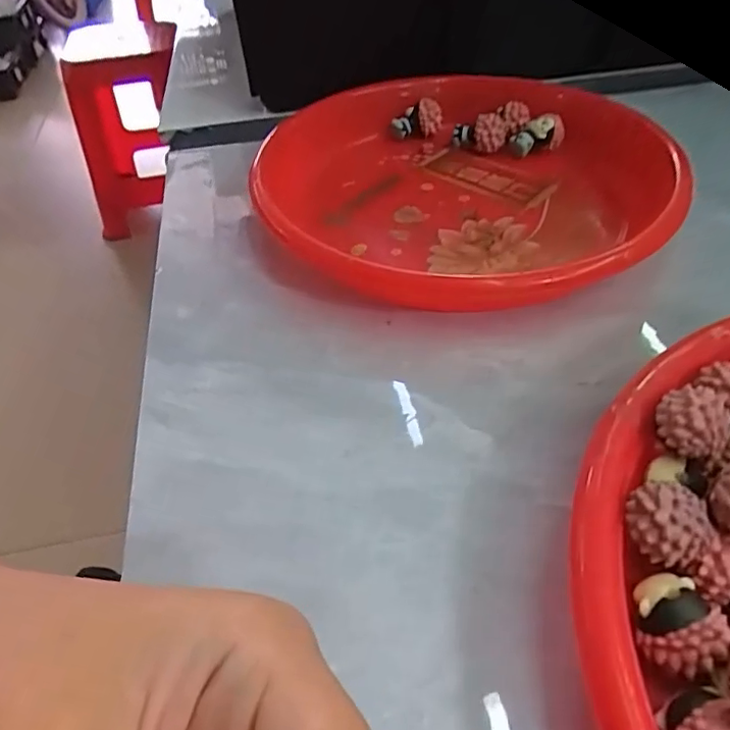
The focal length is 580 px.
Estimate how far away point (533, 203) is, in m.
0.275
